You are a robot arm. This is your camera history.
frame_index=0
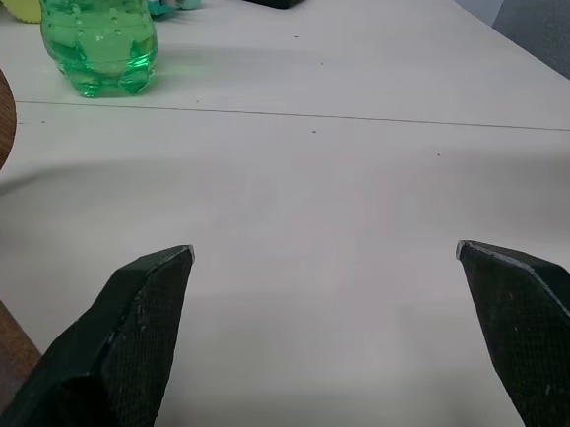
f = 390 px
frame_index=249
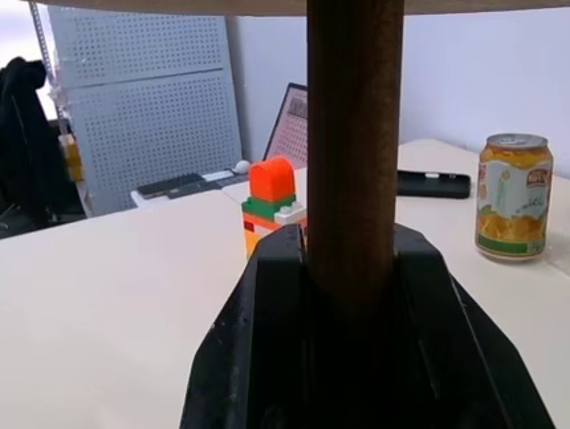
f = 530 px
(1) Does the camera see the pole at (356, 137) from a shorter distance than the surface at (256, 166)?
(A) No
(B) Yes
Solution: B
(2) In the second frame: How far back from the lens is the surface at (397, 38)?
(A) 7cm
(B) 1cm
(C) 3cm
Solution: A
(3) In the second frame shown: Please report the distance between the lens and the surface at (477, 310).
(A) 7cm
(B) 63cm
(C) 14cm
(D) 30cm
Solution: A
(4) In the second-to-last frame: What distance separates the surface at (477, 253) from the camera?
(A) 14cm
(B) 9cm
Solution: B
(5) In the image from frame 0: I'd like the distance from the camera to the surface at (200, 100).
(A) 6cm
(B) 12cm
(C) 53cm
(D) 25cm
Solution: D
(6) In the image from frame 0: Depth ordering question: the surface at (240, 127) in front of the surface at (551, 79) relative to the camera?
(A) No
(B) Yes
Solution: B
